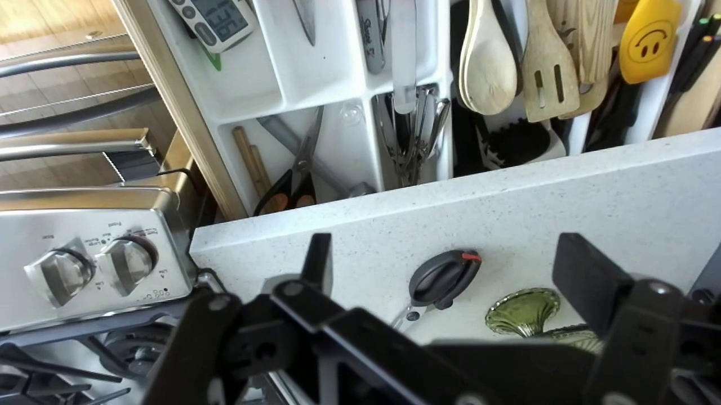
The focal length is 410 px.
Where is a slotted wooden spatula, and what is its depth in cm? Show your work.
Pixel: (550, 84)
Edge pixels: (523, 61), (571, 58)
Apparent size = √((571 - 523)² + (61 - 58)²) = 48 px
Real size ≈ 5.2 cm
Distance from the camera = focal length · real size / apparent size = 410 · 5.2 / 48 = 44.4 cm
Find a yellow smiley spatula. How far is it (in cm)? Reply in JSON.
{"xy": [650, 41], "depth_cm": 46.2}
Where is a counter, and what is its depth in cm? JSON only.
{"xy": [361, 248], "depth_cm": 48.6}
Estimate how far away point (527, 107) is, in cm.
49.9
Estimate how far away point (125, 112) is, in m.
0.765
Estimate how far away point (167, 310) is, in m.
0.454
